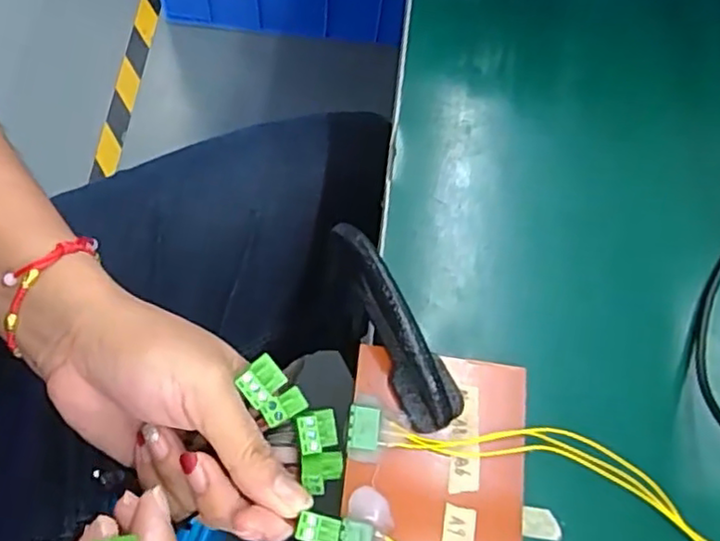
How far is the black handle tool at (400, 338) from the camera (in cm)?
27.7
